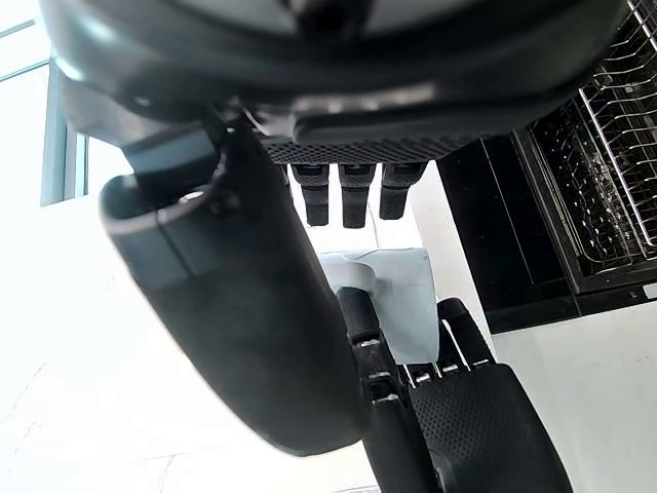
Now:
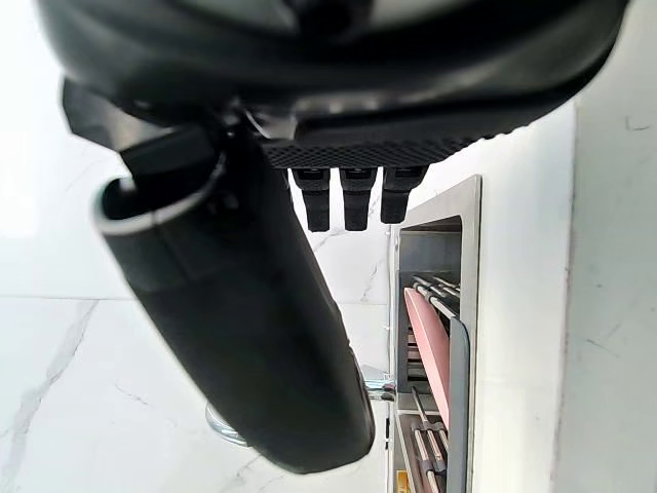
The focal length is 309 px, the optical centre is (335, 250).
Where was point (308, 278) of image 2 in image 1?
on the gripper
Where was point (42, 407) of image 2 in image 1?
out of view
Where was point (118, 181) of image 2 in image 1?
on the gripper
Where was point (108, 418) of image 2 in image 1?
out of view
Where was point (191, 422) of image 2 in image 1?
out of view
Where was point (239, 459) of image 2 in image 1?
out of view
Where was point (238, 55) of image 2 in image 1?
on the gripper
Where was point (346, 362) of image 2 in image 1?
on the gripper
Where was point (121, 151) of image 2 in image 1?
on the gripper
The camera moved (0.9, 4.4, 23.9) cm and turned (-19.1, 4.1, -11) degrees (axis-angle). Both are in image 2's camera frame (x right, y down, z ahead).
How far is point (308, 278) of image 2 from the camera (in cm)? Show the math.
In image 1: it moves with the camera, so can't triangulate
Estimated depth ≈ 6.5 cm
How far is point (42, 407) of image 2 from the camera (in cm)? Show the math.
In image 1: out of view, so can't triangulate
Estimated depth ≈ 71.2 cm
